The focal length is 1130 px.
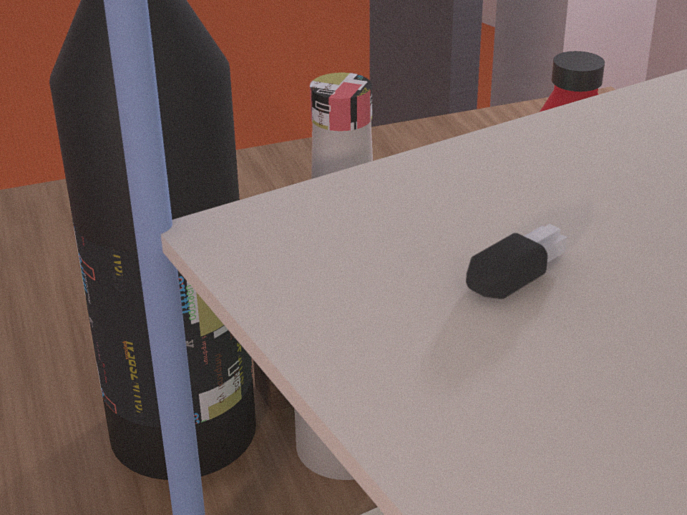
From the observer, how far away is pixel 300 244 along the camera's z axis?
0.439 metres

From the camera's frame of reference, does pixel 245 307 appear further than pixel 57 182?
No

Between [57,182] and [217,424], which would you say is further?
[57,182]

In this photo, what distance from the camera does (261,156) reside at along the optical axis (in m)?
0.975

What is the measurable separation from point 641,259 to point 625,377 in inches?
2.88

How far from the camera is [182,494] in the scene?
1.718 ft

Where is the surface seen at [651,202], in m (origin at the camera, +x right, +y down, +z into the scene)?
(0.126, -0.022, 0.462)

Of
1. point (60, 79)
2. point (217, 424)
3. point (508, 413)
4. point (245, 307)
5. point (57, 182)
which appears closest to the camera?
point (508, 413)

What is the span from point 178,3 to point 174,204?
0.313ft

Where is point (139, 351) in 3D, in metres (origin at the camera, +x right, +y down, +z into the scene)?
(-0.108, 0.050, 0.596)

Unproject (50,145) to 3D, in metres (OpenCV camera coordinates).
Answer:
(-0.764, -0.292, 2.942)

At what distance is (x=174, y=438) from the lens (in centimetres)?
50.5

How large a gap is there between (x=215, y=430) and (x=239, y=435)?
0.89 inches

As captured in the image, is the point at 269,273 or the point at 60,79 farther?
the point at 60,79

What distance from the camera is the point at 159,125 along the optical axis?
0.426 meters

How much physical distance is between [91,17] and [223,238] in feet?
0.478

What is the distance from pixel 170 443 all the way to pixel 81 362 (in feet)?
0.819

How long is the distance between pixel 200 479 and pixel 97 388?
210 millimetres

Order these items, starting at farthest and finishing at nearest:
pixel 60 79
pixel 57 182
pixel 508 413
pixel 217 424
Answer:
pixel 57 182
pixel 217 424
pixel 60 79
pixel 508 413

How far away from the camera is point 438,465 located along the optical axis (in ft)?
1.100

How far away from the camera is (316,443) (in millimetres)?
635

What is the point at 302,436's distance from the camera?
0.644m

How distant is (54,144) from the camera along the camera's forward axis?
9.672 ft
